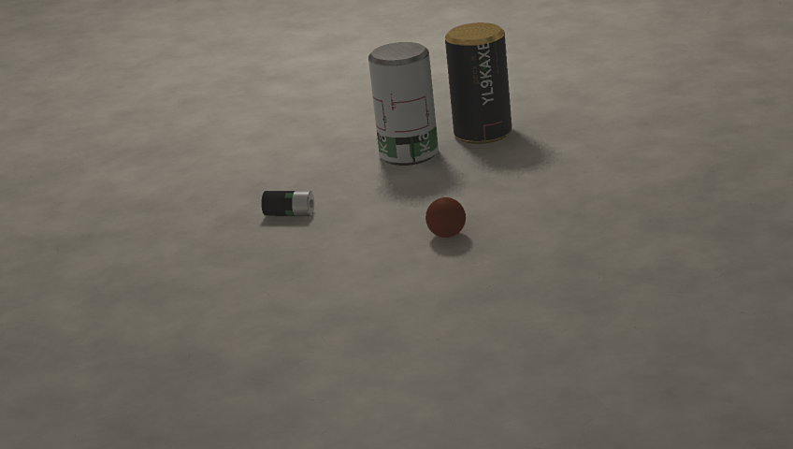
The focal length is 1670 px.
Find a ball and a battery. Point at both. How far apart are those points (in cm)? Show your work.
Ball: at (445, 217), depth ~ 162.1 cm
Battery: at (287, 203), depth ~ 171.5 cm
Offset across the image ~ 16.1 cm
Depth offset = 171.5 - 162.1 = 9.4 cm
Straight-line distance = sqrt(offset across the image**2 + depth offset**2) = sqrt(16.1**2 + 9.4**2) = 18.6 cm
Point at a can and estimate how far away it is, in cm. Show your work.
Pixel: (403, 103)
Edges: (397, 42), (410, 164)
Apparent size = sqrt((410 - 397)**2 + (164 - 42)**2) = 123 px
True size ~ 13.3 cm
Depth = focal length * true size / apparent size = 1670 * 13.3 / 123 = 180.6 cm
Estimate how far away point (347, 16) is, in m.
2.330
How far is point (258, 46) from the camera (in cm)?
225.0
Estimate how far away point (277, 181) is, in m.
1.819
